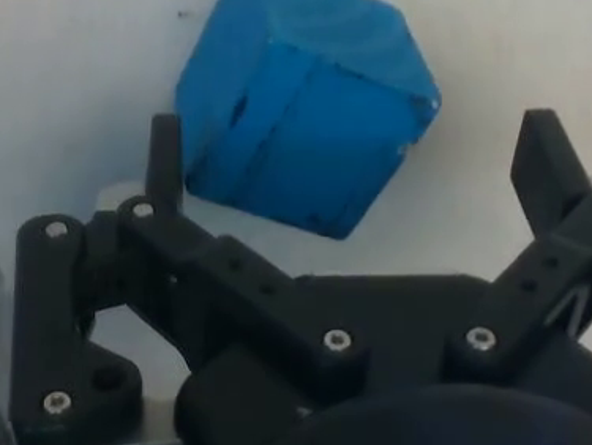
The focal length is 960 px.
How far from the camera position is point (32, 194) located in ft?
0.988

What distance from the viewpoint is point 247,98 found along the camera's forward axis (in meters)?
0.233

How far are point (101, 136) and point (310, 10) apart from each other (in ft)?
0.269

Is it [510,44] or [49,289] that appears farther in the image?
[510,44]

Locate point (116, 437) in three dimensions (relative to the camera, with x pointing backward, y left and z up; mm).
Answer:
(-145, 28, -33)

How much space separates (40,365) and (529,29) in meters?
0.195

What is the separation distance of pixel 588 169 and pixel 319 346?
0.712 ft

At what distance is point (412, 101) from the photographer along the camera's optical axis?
0.791ft

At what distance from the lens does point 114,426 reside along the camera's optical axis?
0.145m

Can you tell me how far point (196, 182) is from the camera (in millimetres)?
247

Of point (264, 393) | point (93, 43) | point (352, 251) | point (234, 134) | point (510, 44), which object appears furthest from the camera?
point (352, 251)

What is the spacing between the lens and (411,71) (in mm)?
248

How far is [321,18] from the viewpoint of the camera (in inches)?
9.67

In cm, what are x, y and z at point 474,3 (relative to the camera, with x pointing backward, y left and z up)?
(-28.2, -5.0, 6.2)

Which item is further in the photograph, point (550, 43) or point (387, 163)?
point (550, 43)

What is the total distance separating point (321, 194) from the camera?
0.836 feet

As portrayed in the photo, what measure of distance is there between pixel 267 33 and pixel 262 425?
119 millimetres

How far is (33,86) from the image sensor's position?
10.90 inches

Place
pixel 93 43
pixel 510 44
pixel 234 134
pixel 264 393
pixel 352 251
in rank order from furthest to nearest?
pixel 352 251 > pixel 510 44 > pixel 93 43 > pixel 234 134 > pixel 264 393

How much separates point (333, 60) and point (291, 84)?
11 millimetres

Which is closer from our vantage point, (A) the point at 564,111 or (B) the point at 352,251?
(A) the point at 564,111

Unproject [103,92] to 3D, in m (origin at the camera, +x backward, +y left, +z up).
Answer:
(-0.282, 0.057, 0.039)
